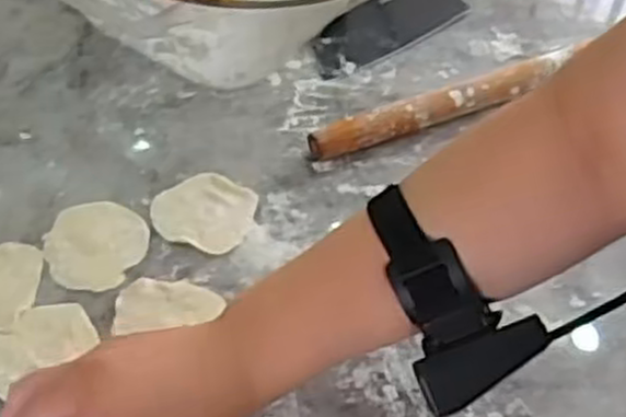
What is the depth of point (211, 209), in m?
0.608
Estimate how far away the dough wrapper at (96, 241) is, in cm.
58.8
